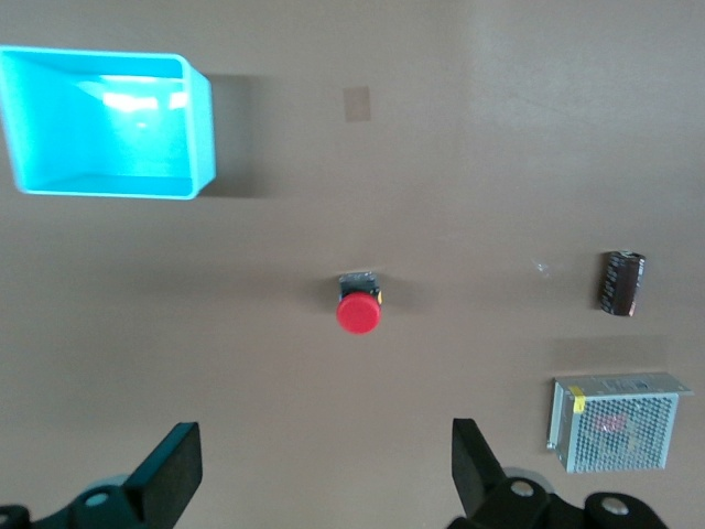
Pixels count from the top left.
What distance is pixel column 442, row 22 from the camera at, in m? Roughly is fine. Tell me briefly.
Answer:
The camera sees pixel column 442, row 22 at a depth of 0.37 m.
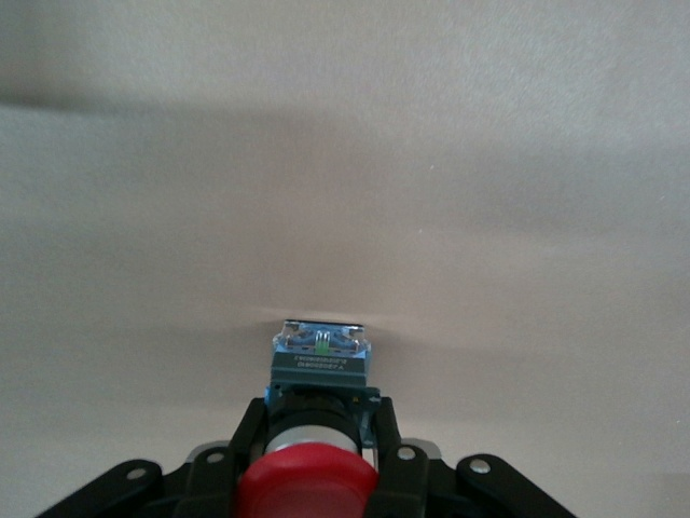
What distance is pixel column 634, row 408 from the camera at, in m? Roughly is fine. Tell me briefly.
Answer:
The camera sees pixel column 634, row 408 at a depth of 0.19 m.
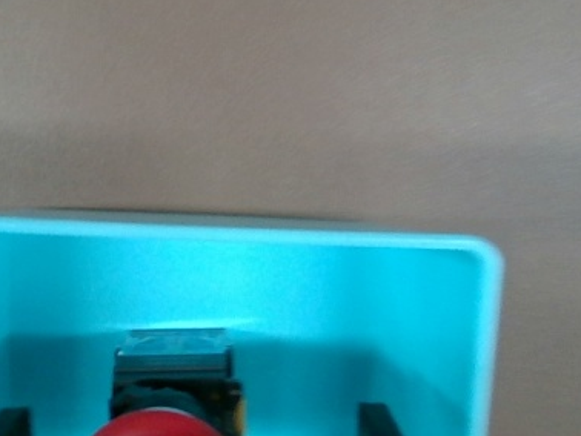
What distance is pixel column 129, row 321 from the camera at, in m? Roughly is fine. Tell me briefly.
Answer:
The camera sees pixel column 129, row 321 at a depth of 0.21 m.
